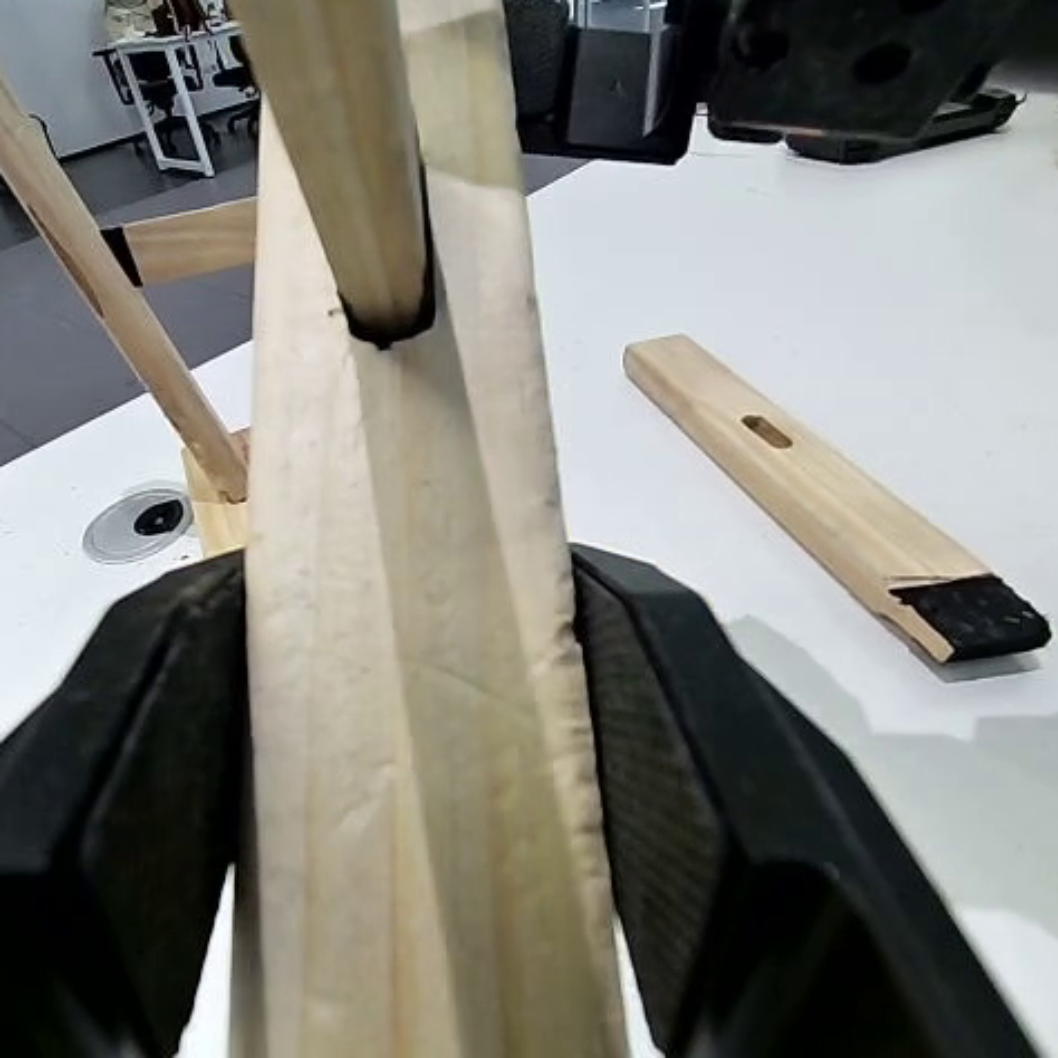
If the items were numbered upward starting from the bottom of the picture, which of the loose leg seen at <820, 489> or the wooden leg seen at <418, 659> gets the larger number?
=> the loose leg
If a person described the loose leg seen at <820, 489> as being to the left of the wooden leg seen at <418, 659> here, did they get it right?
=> no
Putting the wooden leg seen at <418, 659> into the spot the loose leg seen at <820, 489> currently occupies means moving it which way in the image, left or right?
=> right
